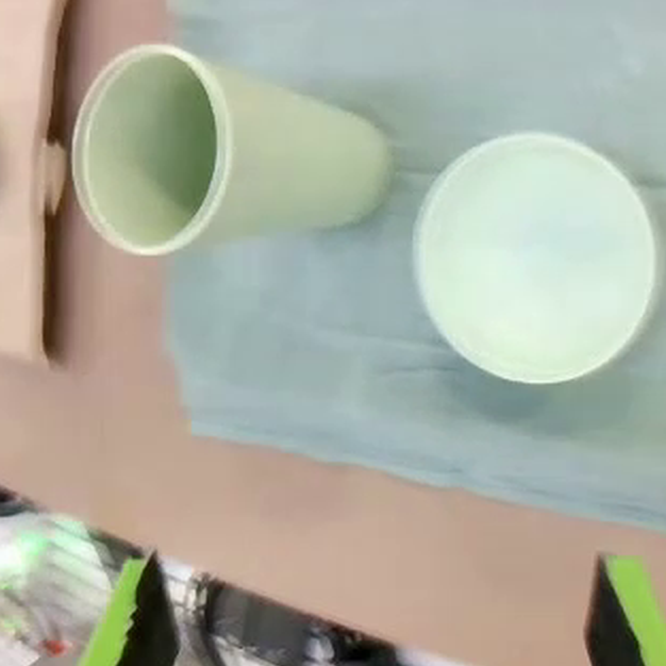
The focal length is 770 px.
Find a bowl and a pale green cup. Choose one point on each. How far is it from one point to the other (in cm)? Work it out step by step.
Bowl: pixel (535, 235), depth ≈ 34.8 cm
Pale green cup: pixel (194, 154), depth ≈ 36.7 cm
Difference in the image plane ≈ 16.9 cm
Depth difference = 36.7 - 34.8 = 1.9 cm
Distance = sqrt(difference in the image plane^2 + depth difference^2) = sqrt(16.9^2 + 1.9^2) = 17.0 cm
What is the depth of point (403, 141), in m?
0.419
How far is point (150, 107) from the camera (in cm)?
33.2
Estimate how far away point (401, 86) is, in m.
0.414
